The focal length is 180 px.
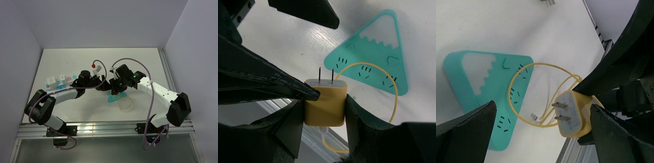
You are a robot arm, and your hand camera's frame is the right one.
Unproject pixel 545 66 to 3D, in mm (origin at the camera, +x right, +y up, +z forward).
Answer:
(2, 32, 369)

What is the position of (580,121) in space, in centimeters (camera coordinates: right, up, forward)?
(3.0, -3.4, 15.1)

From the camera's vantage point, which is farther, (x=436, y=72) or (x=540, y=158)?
(x=540, y=158)

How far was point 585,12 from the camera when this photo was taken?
1.803 feet

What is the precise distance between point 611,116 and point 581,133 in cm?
5.1

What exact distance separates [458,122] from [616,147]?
0.085 metres

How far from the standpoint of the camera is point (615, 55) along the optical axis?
5.64 inches

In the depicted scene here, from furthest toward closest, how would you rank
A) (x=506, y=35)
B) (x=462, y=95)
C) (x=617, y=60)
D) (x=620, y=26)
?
(x=620, y=26) > (x=506, y=35) > (x=462, y=95) > (x=617, y=60)

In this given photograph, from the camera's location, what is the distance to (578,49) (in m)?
0.482

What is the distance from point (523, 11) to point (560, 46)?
12.1 cm

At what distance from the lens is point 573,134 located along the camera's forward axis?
15.4cm

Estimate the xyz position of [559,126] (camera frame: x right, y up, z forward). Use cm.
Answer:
(1.4, -4.2, 16.5)

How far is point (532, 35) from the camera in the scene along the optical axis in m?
0.354

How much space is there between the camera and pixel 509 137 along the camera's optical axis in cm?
24.1

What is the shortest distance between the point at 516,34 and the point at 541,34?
0.072 metres

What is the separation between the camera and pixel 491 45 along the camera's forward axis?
0.280 meters

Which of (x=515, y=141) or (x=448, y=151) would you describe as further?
(x=515, y=141)

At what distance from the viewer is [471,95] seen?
200 mm

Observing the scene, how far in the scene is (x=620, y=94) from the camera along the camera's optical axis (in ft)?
1.420

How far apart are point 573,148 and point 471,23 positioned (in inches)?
12.46

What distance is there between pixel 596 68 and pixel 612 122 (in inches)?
2.83

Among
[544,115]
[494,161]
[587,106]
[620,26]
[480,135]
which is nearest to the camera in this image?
[480,135]

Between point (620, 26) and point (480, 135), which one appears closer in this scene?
point (480, 135)
